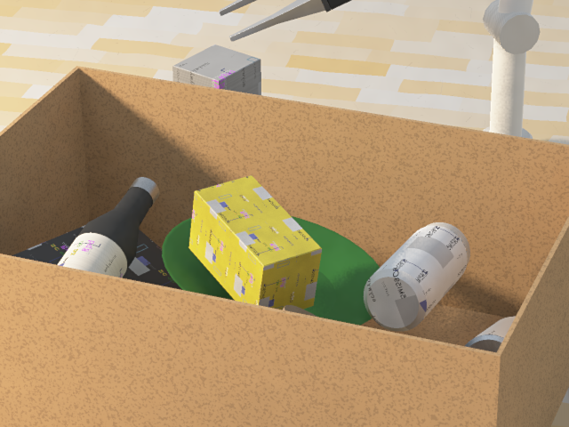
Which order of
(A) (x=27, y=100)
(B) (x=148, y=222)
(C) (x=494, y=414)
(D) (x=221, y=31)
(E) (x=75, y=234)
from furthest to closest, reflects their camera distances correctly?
(D) (x=221, y=31) → (A) (x=27, y=100) → (B) (x=148, y=222) → (E) (x=75, y=234) → (C) (x=494, y=414)

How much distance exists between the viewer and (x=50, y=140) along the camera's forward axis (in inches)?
80.65

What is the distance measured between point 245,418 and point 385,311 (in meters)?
0.19

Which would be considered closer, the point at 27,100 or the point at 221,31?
the point at 27,100

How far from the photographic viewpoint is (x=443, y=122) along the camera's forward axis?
244.8 centimetres

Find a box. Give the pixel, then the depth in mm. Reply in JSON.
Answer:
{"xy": [253, 245], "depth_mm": 1760}

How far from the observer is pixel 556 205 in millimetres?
1940

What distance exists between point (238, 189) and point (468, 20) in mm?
996

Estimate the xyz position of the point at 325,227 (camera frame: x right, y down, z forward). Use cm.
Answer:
(4.5, 1.5, 206.0)

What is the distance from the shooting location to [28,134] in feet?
6.55

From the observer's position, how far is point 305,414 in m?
1.68

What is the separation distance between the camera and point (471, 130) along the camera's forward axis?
1938 millimetres

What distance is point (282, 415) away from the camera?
1.69 m

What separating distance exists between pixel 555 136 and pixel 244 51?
49.1 cm

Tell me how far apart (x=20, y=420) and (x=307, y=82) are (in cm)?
88.7

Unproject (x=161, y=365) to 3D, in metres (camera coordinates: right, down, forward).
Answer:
(-0.113, 0.139, 1.712)

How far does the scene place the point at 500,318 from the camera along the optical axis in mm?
2026

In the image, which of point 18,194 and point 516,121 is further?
point 516,121
